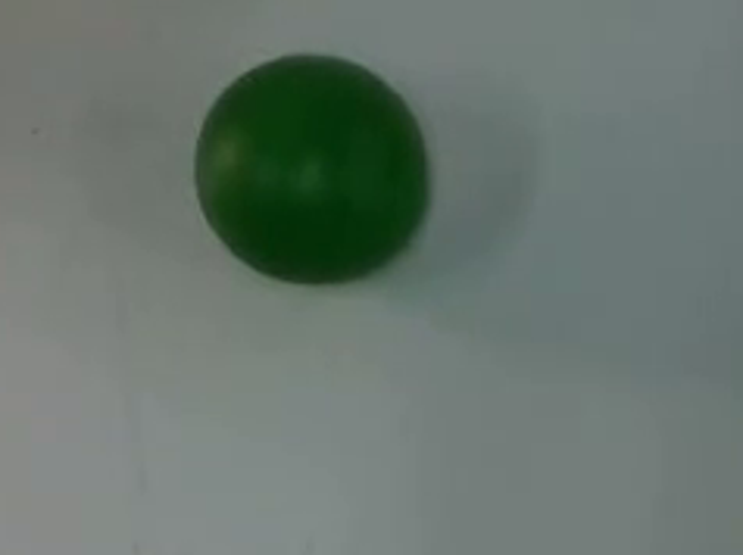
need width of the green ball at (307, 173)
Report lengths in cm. 4.5
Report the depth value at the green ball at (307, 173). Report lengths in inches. 14.1
